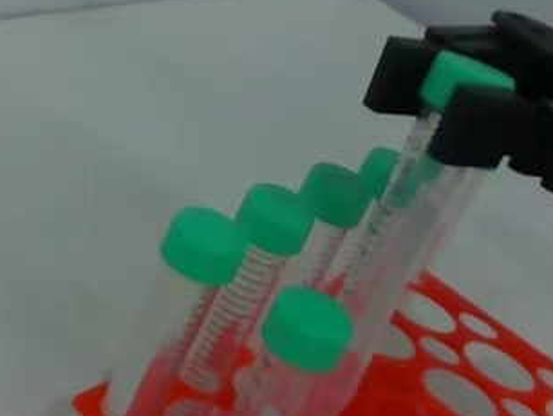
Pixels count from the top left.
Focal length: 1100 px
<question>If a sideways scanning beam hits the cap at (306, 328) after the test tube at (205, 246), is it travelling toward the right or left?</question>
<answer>right</answer>
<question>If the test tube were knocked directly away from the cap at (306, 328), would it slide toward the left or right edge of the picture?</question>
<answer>left</answer>
